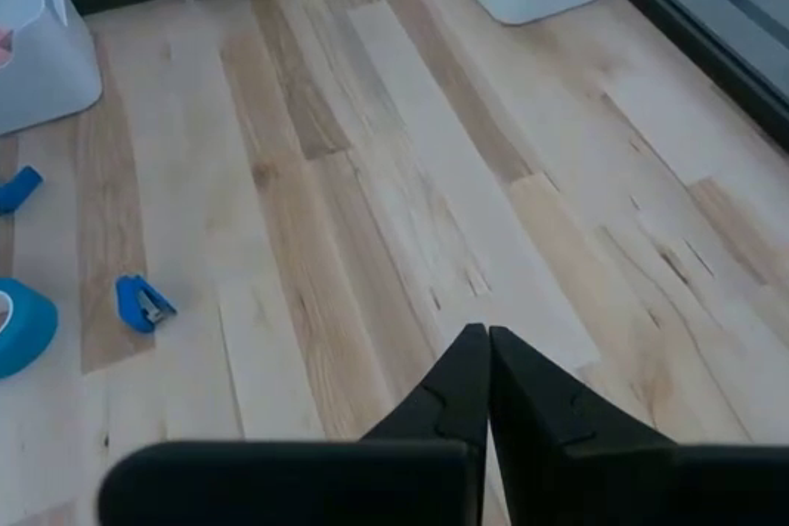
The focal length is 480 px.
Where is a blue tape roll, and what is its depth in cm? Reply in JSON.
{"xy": [14, 313], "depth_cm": 29.8}
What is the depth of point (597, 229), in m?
0.35
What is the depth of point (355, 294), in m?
0.33
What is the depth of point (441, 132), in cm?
40.2
